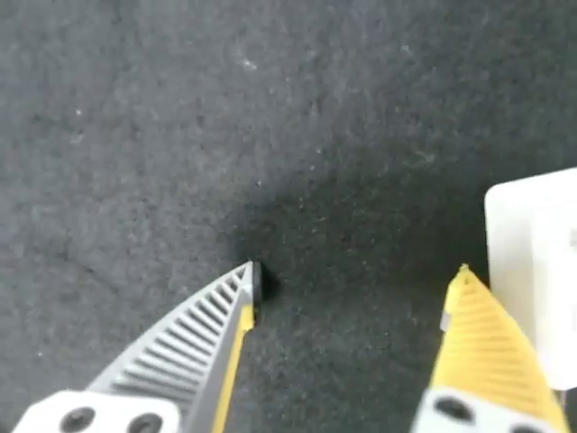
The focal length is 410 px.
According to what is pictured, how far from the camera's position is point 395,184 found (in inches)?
4.32

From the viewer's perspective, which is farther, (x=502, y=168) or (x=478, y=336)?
(x=502, y=168)

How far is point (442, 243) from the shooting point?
115 millimetres

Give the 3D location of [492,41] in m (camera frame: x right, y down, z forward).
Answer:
(0.052, -0.042, 0.100)

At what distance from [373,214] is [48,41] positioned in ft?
0.300

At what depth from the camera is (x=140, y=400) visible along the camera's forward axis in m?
0.075

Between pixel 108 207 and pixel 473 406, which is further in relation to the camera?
pixel 108 207

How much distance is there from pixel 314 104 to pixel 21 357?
11.1cm

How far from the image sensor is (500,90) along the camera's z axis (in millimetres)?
104

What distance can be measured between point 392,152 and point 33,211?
95 mm

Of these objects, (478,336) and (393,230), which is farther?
(393,230)

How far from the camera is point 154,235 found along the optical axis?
111 millimetres

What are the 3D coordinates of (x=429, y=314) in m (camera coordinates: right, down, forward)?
(0.045, 0.030, 0.121)

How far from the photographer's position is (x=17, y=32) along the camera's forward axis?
0.315 ft

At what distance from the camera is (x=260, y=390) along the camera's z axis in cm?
12.6

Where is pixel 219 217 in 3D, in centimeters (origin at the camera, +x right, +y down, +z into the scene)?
(-1.6, 0.1, 11.0)

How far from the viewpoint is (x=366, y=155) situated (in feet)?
0.352

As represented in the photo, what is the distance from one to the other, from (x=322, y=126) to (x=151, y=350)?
6.7cm

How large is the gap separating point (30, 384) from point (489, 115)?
0.494ft

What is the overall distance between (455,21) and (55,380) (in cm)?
14.8

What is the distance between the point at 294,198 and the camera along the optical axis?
110mm
